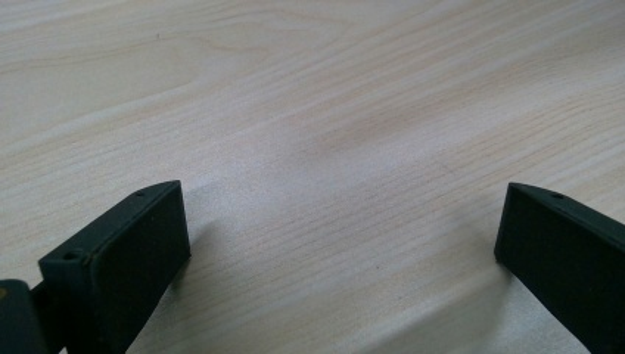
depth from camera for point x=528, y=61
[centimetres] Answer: 13.2
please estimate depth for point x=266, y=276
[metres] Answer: 0.095
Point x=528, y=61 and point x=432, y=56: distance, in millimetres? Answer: 40
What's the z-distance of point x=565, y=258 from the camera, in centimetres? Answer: 6.6
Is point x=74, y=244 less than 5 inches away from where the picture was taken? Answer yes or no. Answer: yes
